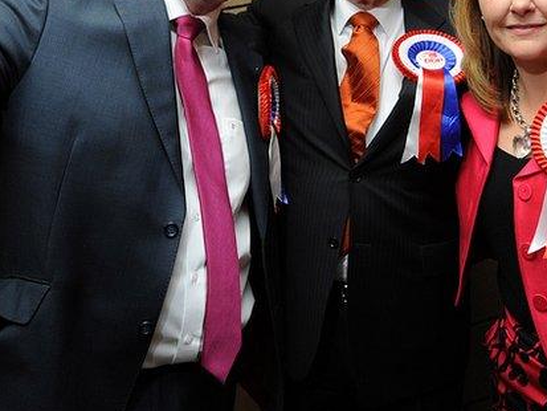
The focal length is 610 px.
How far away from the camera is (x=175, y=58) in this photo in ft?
3.69

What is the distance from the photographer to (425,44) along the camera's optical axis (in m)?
1.25

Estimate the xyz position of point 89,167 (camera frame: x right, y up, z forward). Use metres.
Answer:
(-0.29, 0.06, 1.03)

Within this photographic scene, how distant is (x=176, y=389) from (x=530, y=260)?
0.69 m

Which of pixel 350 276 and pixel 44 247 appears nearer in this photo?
pixel 44 247

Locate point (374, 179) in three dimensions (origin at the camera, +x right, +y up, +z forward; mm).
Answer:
(212, 55, 1262)

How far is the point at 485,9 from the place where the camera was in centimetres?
109

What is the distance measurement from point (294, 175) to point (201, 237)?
0.29 meters

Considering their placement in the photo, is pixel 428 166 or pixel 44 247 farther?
pixel 428 166

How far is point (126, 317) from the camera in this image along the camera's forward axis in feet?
3.54

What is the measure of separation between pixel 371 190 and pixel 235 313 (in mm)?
364

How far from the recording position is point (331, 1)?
1.35 m

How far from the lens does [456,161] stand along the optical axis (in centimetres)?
129

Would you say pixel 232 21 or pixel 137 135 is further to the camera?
pixel 232 21

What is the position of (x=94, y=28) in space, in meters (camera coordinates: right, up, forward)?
(-0.30, 0.30, 1.05)

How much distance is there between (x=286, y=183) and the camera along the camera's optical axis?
52.9 inches

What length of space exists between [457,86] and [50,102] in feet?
2.52

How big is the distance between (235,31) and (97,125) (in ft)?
1.39

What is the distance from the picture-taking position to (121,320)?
42.4 inches

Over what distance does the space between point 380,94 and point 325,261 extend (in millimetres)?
373

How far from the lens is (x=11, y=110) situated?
3.39 feet
